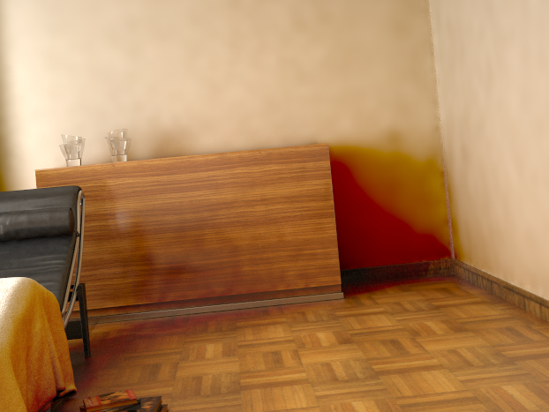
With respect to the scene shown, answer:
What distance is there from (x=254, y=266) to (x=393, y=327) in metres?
1.03

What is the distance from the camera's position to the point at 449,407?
2607 mm

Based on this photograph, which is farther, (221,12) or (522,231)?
(221,12)

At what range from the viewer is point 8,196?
3.85 m

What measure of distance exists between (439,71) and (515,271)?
1.48 meters

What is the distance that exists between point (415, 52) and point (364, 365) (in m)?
2.44

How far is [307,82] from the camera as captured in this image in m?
4.89

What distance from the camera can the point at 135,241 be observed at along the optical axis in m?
4.44

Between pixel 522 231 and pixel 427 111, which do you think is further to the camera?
pixel 427 111

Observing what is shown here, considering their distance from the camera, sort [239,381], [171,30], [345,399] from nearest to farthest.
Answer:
[345,399] < [239,381] < [171,30]

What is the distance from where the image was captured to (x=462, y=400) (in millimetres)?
2663

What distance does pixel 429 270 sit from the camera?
500 centimetres

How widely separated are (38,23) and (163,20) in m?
0.78

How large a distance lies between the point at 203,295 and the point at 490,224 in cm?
164

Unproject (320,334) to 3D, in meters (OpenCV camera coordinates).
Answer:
(0.22, 0.60, 3.74)

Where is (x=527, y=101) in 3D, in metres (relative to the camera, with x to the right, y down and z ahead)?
(1.15, -0.47, 3.53)

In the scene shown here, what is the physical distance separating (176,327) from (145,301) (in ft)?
1.24

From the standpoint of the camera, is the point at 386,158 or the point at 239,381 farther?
the point at 386,158

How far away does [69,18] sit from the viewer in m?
4.77

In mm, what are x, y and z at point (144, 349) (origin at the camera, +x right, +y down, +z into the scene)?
(-615, 675, 3753)

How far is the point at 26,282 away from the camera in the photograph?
9.14 ft

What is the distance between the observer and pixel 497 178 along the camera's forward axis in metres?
4.05

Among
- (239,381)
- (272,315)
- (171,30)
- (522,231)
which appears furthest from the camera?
(171,30)
